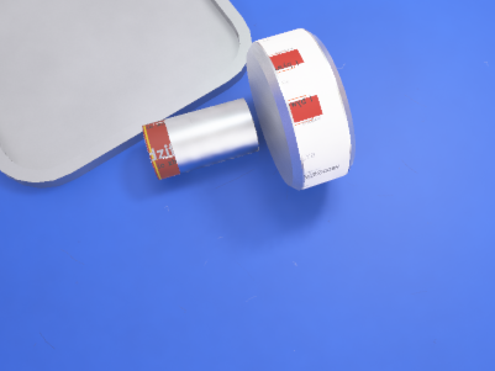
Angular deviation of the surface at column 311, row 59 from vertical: 83 deg
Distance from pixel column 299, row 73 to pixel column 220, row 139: 7.0 centimetres
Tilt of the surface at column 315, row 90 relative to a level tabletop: 15 deg
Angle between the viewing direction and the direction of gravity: 19 deg
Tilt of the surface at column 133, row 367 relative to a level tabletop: 0 deg
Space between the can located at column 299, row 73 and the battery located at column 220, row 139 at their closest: 0.5 centimetres
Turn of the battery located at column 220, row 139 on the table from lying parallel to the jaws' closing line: 18 deg
